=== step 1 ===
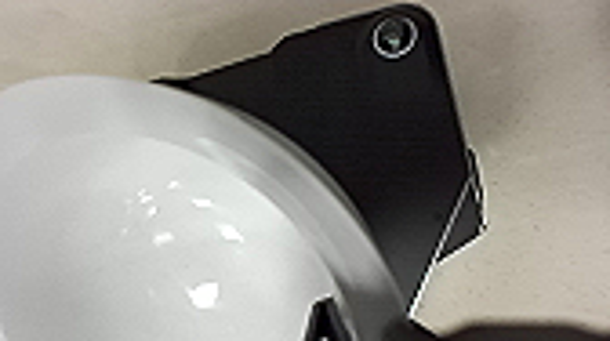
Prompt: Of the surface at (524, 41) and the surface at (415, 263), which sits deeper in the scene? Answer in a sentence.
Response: In terms of distance to the camera, between the surface at (524, 41) and the surface at (415, 263) the larger belongs to the surface at (524, 41).

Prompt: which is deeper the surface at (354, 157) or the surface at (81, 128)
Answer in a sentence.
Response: As for the surface at (354, 157) and the surface at (81, 128), the farther away is the surface at (354, 157).

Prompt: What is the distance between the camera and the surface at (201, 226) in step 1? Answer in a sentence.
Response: The camera is separated from the surface at (201, 226) in step 1 by 170 millimetres.

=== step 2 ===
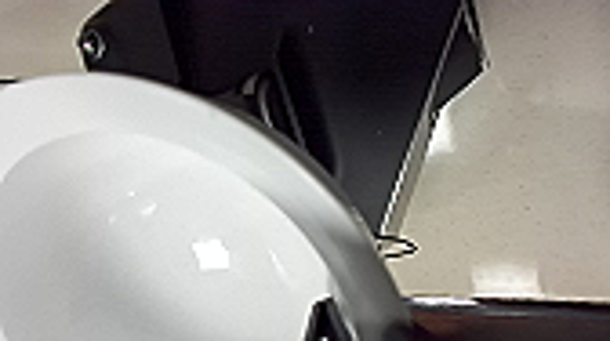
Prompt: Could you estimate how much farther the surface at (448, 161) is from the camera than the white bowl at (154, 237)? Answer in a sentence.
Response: The surface at (448, 161) is more remote from the camera than the white bowl at (154, 237) by 546 millimetres.

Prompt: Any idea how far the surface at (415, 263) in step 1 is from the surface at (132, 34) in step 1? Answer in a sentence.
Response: Measured point to point, the surface at (415, 263) in step 1 and the surface at (132, 34) in step 1 are 803 millimetres apart.

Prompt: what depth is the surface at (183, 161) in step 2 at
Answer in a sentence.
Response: The estimated depth of the surface at (183, 161) in step 2 from the camera is 130 millimetres.

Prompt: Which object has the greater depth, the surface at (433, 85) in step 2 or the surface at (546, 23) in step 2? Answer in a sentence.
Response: Comparing the surface at (433, 85) in step 2 with the surface at (546, 23) in step 2, the object at greater depth is the surface at (546, 23) in step 2.

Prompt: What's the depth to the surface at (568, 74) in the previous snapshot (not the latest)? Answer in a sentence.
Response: The z-distance from the camera to the surface at (568, 74) in the previous snapshot (not the latest) is 589 millimetres.

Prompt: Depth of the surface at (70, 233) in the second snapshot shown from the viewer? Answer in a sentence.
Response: As far as I can tell, the surface at (70, 233) in the second snapshot shown is 149 millimetres from the camera.

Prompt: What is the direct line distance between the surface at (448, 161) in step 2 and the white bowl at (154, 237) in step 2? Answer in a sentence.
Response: The real-world distance between the surface at (448, 161) in step 2 and the white bowl at (154, 237) in step 2 is approximately 665 millimetres.

